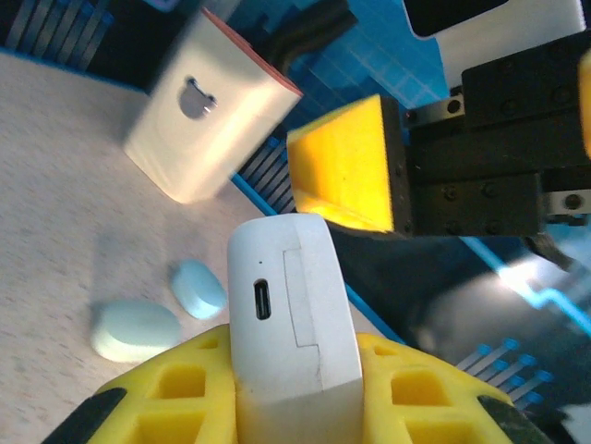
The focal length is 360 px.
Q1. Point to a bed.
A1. There isn't a bed in this view.

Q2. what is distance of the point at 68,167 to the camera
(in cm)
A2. It's about 36.8 centimetres away.

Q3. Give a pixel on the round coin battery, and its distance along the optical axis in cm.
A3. I can't see the round coin battery here.

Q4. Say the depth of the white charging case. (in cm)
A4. 7.2 centimetres or so.

